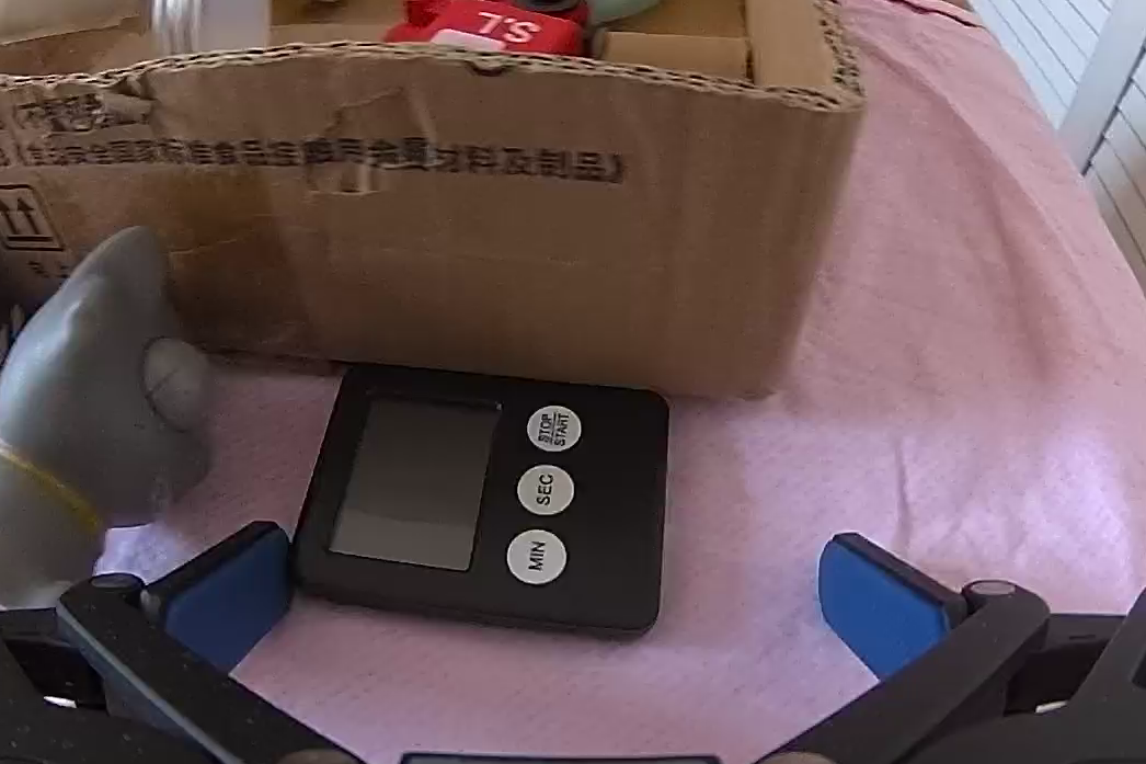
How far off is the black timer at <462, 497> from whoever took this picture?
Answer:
approx. 15.1 centimetres
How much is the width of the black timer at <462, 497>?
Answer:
approx. 6.8 centimetres
